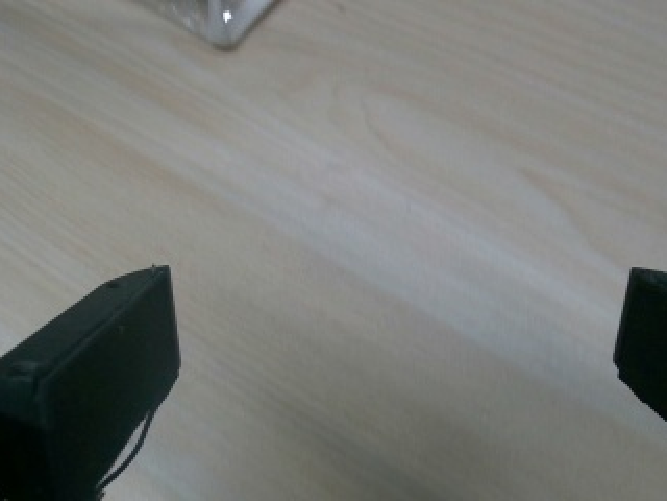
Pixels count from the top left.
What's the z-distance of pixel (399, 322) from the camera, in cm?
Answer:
14.3
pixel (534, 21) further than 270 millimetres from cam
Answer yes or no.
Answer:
no
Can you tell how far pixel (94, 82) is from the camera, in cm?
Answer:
18.8
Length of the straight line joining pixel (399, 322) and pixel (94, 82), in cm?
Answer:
15.6
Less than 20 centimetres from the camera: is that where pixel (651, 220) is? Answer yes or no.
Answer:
yes
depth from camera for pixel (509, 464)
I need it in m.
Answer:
0.125
